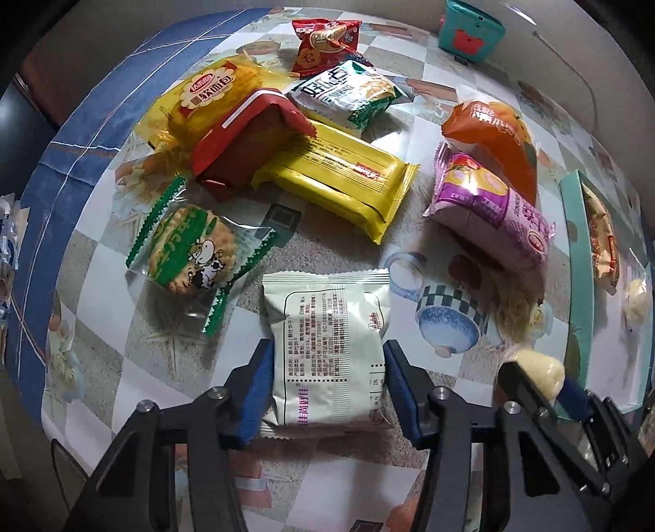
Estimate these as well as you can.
### In three-dimensional space, how far apart are the yellow wafer pack at (x=344, y=180) and the red pack at (x=245, y=138)?
a. 5.8 centimetres b. 17.3 centimetres c. 10.0 centimetres
a

### Which is nearest the camera out of the green-white packet at (x=351, y=94) and the pale green snack packet at (x=327, y=348)?
a. the green-white packet b. the pale green snack packet
b

### Need depth of the spot at pixel (x=195, y=419) from the camera.
a. 1.9 centimetres b. 4.1 centimetres c. 2.8 centimetres d. 6.1 centimetres
d

### Can you measure the green-white packet at (x=351, y=94) to the yellow bread bag at (x=204, y=98)?
a. 2.4 centimetres b. 9.9 centimetres c. 4.9 centimetres
b

### Camera-to-red pack at (x=245, y=138) range?
a. 24.0 centimetres b. 10.9 centimetres
b

### What's the distance from my viewpoint to the green cracker packet at (x=192, y=249)?
a. 11.6 centimetres b. 19.9 centimetres
a

### is the camera less than 6 centimetres away from the yellow wafer pack at (x=344, y=180)
a. Yes b. No
b

